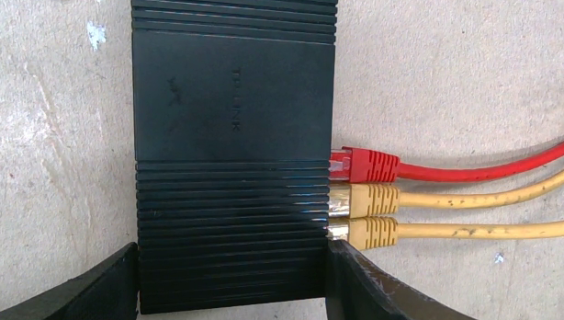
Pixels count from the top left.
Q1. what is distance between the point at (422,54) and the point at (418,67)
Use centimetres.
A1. about 0.6 centimetres

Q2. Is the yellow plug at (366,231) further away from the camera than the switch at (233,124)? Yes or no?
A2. yes

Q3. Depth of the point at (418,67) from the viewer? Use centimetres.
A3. about 17.7 centimetres

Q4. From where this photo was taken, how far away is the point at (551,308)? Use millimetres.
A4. about 222 millimetres

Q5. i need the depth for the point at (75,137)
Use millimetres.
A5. about 135 millimetres

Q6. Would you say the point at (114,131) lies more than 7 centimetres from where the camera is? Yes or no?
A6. yes

